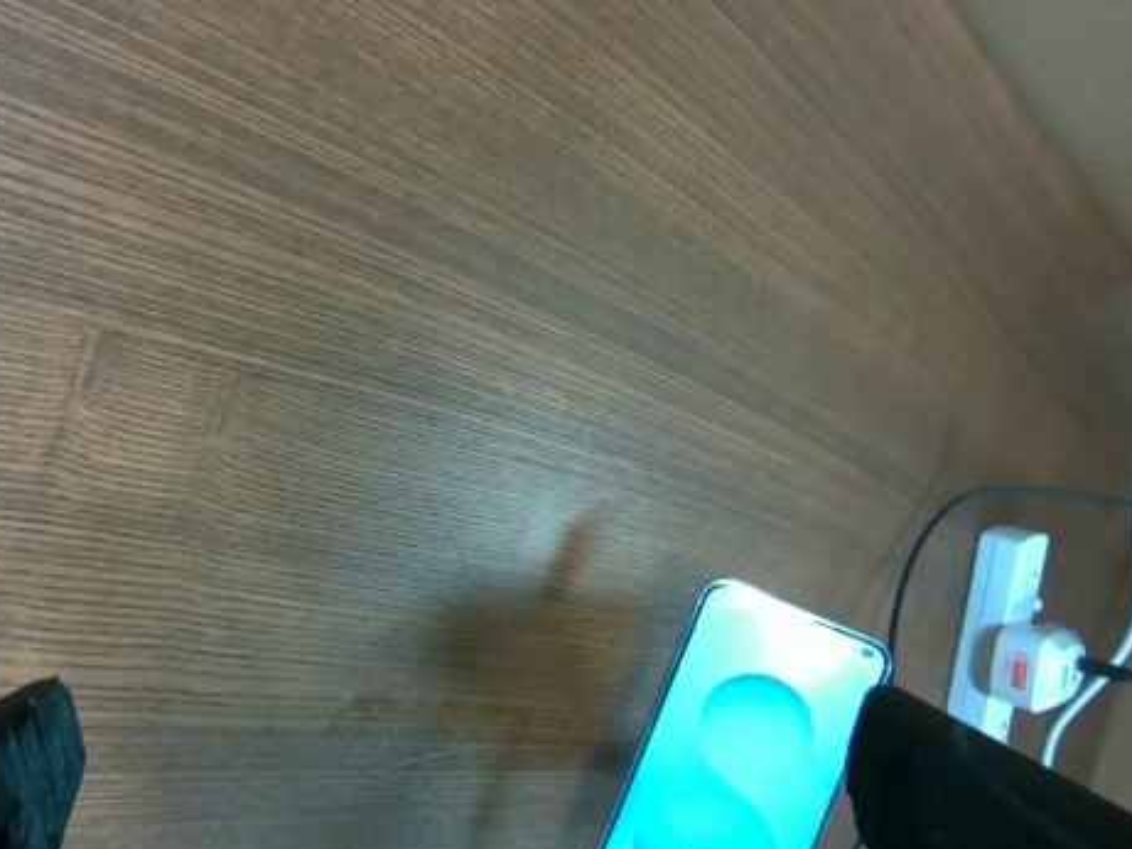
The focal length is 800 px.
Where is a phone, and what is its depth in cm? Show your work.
Location: (735, 690)
Endpoints: (648, 726), (832, 802)
Apparent size = sqrt((832 - 648)**2 + (802 - 726)**2) = 199 px
True size ~ 6.7 cm
Distance = focal length * true size / apparent size = 800 * 6.7 / 199 = 26.9 cm
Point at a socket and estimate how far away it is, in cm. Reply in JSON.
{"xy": [1012, 550], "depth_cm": 49.6}
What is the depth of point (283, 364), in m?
0.23
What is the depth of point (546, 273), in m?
0.28
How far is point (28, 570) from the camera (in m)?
0.20
